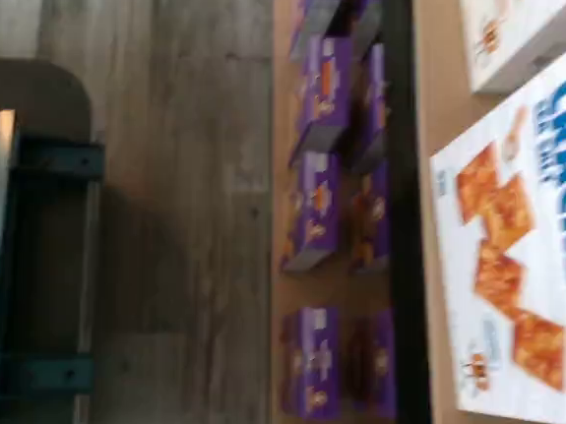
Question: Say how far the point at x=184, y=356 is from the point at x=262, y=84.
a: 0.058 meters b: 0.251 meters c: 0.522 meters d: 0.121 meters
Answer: c: 0.522 meters

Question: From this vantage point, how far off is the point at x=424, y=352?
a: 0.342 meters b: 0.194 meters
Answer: a: 0.342 meters

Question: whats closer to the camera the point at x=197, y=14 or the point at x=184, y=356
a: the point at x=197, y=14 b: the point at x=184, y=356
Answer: b: the point at x=184, y=356

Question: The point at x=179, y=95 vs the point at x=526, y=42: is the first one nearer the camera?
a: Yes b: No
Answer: b: No

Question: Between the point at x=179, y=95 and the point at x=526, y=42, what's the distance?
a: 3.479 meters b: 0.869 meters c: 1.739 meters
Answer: b: 0.869 meters

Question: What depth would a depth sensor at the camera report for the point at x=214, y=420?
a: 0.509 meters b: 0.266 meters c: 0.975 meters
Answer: c: 0.975 meters

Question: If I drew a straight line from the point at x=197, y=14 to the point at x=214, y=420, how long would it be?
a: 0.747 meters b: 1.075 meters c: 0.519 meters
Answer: a: 0.747 meters

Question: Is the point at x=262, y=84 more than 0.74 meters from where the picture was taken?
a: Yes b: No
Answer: a: Yes

